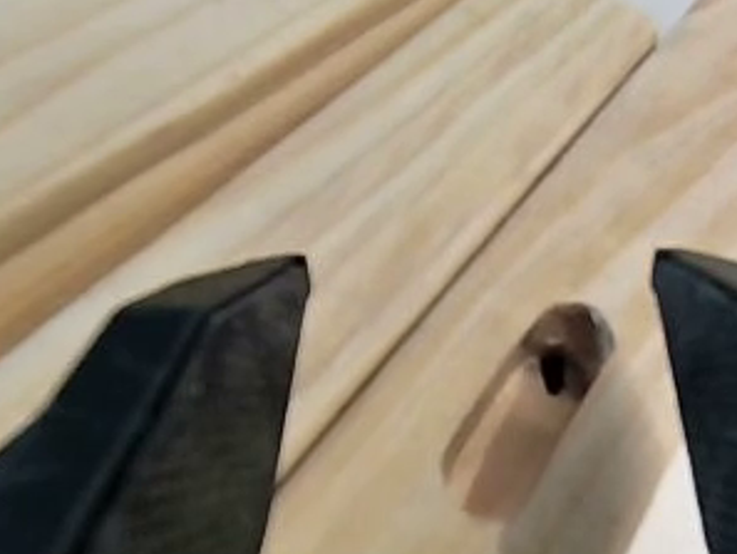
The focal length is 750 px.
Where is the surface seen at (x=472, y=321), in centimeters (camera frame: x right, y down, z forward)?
(1.5, 0.6, 10.6)

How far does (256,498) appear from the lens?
0.085 m

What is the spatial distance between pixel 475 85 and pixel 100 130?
62 mm

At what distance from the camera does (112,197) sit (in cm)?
11.3

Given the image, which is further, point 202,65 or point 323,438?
point 202,65

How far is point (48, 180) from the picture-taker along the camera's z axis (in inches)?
4.30

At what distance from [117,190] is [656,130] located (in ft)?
0.293

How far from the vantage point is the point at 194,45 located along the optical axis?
0.129m

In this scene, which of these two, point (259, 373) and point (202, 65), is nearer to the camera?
point (259, 373)

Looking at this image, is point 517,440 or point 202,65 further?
point 202,65

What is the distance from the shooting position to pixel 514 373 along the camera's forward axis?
0.335 feet

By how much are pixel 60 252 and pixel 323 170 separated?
3.9cm

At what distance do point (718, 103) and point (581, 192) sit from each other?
3.8cm

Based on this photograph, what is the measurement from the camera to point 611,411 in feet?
0.322

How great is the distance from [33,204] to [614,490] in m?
0.085

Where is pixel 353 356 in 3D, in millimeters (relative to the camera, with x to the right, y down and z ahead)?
(-2, 11, 101)

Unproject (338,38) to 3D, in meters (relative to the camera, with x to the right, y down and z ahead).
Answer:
(-0.005, -0.043, 0.136)

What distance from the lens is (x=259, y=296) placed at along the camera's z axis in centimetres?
8.5

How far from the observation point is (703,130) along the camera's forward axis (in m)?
0.129

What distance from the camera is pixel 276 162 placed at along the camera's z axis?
0.396ft

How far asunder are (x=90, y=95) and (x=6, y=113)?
12 millimetres
